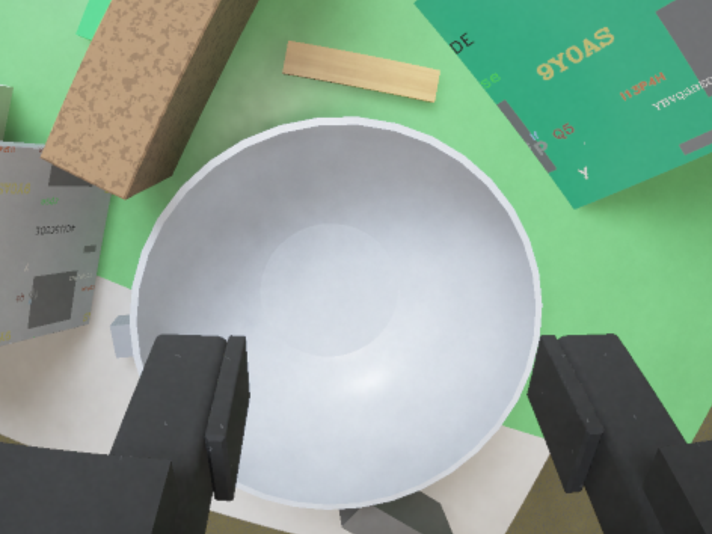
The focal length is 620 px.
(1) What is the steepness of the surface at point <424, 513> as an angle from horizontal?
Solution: Roughly 90 degrees
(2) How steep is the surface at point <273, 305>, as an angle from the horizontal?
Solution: Roughly 0 degrees
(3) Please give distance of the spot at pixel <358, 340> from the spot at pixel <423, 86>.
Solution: Roughly 5.3 inches
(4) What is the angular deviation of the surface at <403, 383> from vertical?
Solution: Roughly 45 degrees
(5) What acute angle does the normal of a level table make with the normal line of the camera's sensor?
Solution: Roughly 15 degrees
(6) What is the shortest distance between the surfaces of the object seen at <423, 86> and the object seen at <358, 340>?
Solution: Roughly 1.5 inches
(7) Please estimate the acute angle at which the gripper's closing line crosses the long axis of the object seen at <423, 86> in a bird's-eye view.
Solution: Roughly 10 degrees
